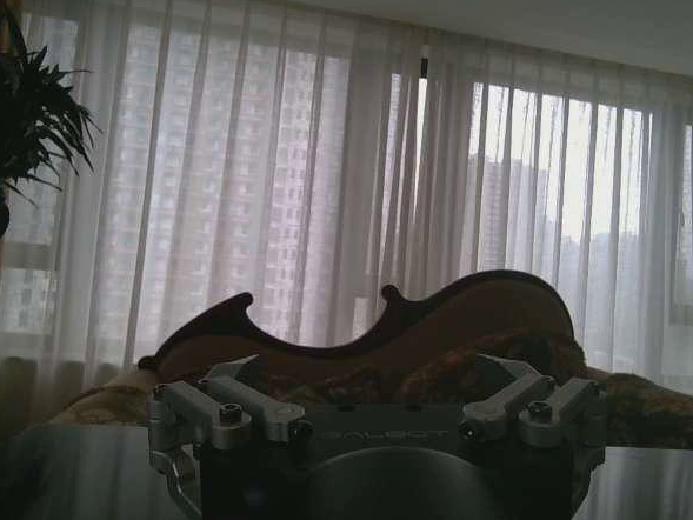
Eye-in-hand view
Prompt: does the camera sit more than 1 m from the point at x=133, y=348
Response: Yep

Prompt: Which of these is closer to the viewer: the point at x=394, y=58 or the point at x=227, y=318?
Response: point at x=227, y=318

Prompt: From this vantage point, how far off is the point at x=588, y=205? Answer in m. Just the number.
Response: 2.56

